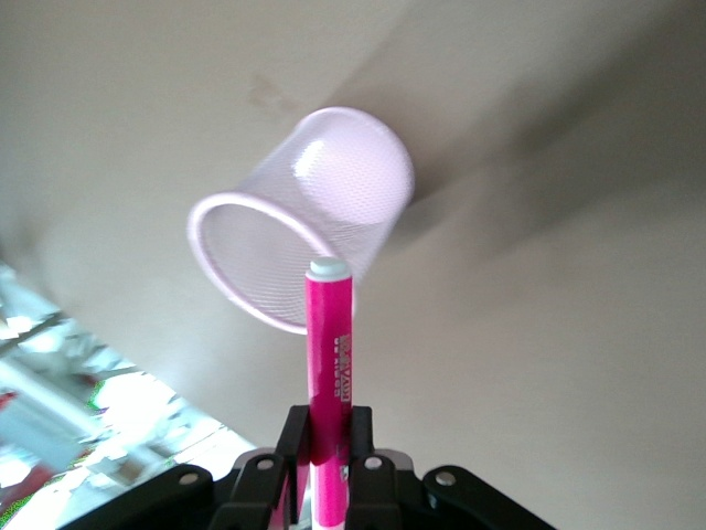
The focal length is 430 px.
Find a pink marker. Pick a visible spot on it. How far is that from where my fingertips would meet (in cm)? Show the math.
Where the fingertips would meet: pixel (329, 431), depth ≈ 16.4 cm
Pink marker: pixel (330, 353), depth ≈ 13.6 cm
Ahead = object depth - fingertip depth = 13.6 - 16.4 = -2.8 cm
Right of the fingertips ≈ 0.2 cm
Down from the fingertips ≈ -3.5 cm
Total distance = sqrt(ahead^2 + right^2 + down^2) = sqrt((-2.8)^2 + 0.2^2 + (-3.5)^2) = 4.5 cm
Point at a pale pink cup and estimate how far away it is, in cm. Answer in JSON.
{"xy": [331, 194], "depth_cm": 22.9}
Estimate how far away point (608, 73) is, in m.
0.177
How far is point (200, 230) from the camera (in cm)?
20.6
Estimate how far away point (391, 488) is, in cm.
10.7
